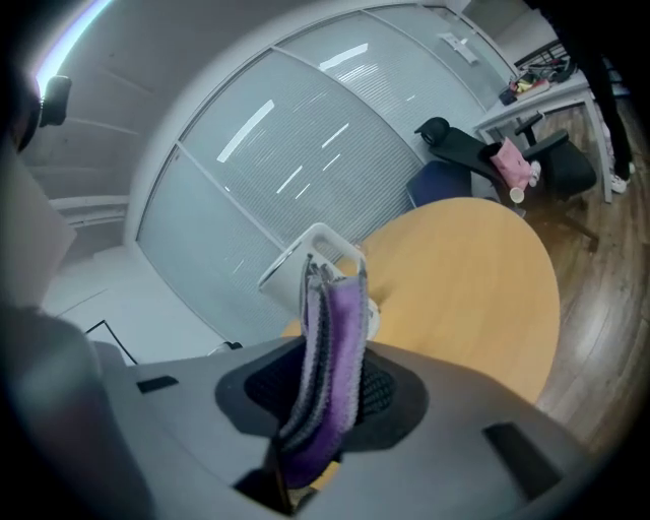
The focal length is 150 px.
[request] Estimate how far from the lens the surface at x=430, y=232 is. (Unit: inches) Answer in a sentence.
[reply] Relative to the camera, the surface at x=430, y=232 sits at a depth of 16.6 in.
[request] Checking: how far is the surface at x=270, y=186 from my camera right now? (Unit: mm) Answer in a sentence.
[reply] Relative to the camera, the surface at x=270, y=186 sits at a depth of 881 mm.
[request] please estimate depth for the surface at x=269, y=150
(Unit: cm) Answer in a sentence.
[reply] Looking through the camera, the surface at x=269, y=150 is about 81.9 cm away.
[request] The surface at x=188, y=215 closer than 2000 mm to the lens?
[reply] Yep.
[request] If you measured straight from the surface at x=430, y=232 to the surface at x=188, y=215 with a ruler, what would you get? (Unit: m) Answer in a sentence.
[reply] A straight line from the surface at x=430, y=232 to the surface at x=188, y=215 would be 1.493 m long.
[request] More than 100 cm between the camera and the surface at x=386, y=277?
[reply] Nope.
